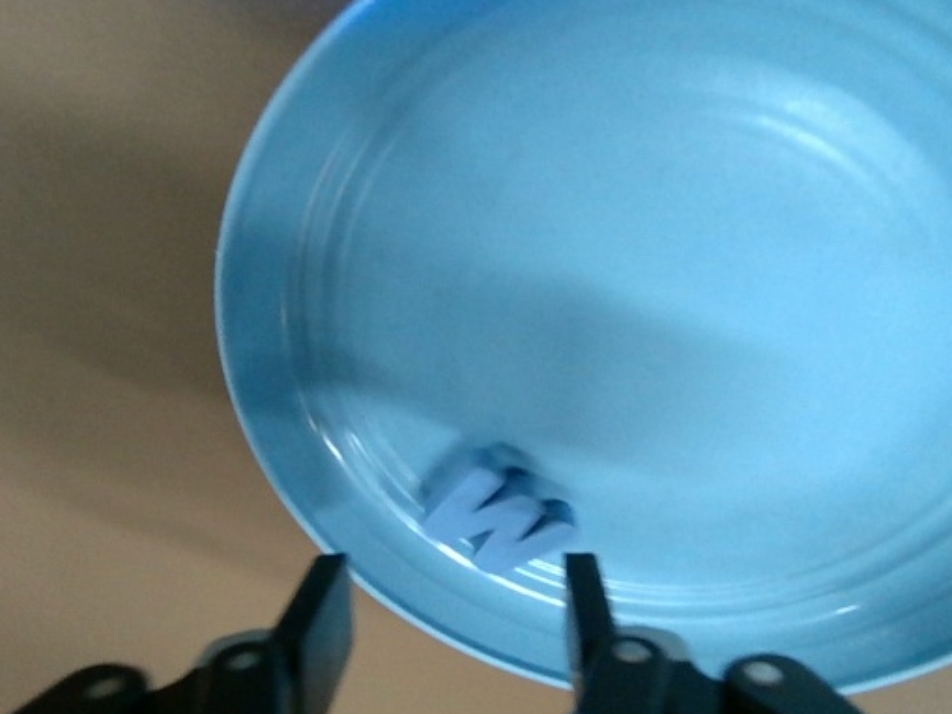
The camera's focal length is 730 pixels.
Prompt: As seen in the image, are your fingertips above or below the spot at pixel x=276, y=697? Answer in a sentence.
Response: In the image, the fingertips are above the spot at pixel x=276, y=697.

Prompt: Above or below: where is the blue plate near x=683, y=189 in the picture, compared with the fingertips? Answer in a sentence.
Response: The blue plate near x=683, y=189 appears above the fingertips in the picture.

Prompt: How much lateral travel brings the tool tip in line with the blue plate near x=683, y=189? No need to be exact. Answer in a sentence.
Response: The lateral shift required before the jaws line up with the blue plate near x=683, y=189 is 5 centimeters to the right.

